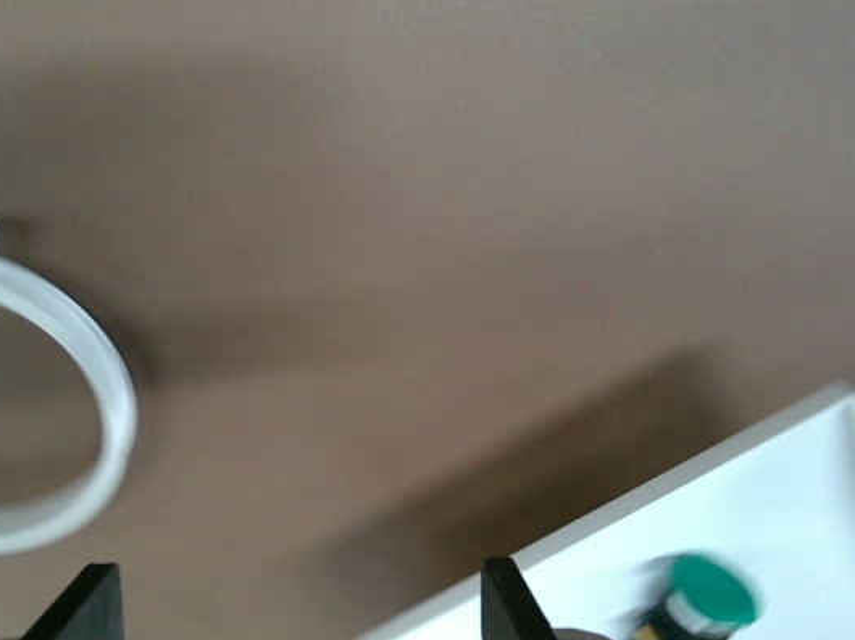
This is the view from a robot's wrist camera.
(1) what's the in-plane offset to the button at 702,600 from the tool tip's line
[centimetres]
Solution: 17.9 cm right / 7.2 cm down
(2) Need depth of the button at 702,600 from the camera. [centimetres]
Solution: About 29.1 cm
